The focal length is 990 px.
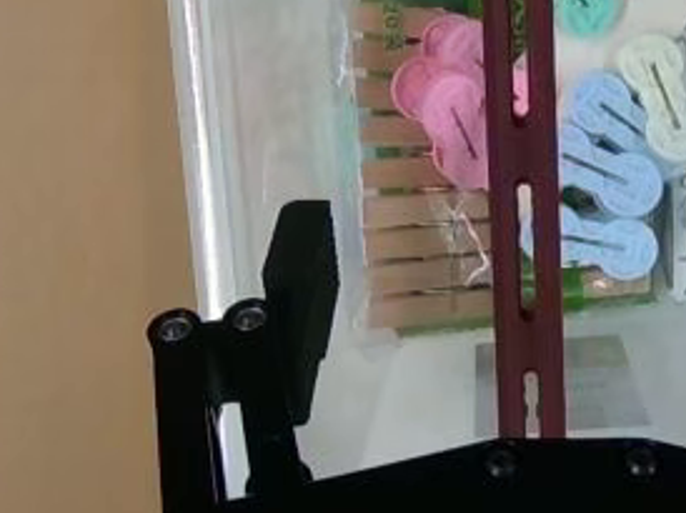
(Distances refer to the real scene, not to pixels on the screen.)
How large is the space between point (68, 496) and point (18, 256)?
13.1cm

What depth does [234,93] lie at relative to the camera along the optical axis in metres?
0.31

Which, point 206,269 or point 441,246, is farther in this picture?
point 441,246

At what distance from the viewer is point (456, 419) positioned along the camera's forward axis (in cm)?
40.6

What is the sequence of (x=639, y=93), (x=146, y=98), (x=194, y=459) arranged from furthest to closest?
(x=146, y=98) → (x=639, y=93) → (x=194, y=459)

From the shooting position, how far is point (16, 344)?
0.54 meters

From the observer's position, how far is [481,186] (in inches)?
16.19

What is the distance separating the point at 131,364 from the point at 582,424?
9.49 inches

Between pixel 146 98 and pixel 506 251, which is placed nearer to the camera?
pixel 506 251

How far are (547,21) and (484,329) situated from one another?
20.5cm

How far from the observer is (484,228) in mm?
429

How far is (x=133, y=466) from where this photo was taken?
0.55 m

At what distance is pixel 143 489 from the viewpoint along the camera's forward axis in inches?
21.64

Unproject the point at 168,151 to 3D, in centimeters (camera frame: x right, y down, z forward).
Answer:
(-8.4, -5.2, 49.4)

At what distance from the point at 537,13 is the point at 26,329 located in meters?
0.36

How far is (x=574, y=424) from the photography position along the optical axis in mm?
405

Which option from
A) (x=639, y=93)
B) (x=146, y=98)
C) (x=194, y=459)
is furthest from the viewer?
(x=146, y=98)

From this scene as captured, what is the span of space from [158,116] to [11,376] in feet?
0.53

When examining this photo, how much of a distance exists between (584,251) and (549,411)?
13.4cm

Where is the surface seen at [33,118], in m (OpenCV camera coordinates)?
(-0.150, -0.069, 0.501)

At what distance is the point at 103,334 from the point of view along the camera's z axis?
529 mm

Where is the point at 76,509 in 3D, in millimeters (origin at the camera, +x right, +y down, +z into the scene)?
(-137, 130, 558)

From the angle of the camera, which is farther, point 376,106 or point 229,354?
point 376,106
